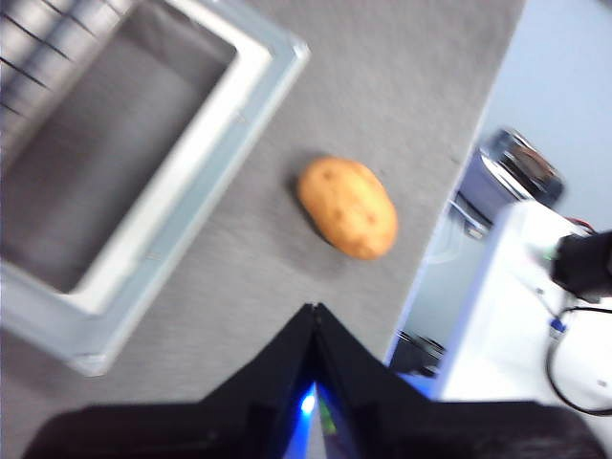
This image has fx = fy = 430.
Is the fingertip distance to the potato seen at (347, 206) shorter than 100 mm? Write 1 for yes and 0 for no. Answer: 0
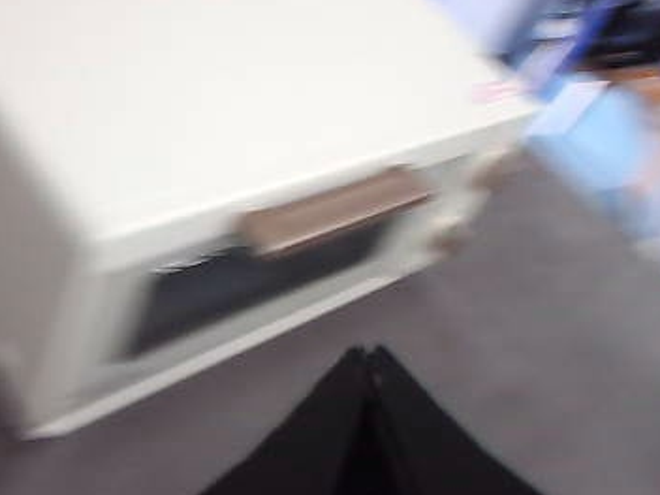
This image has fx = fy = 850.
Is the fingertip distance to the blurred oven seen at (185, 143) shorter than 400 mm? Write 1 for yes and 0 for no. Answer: 1
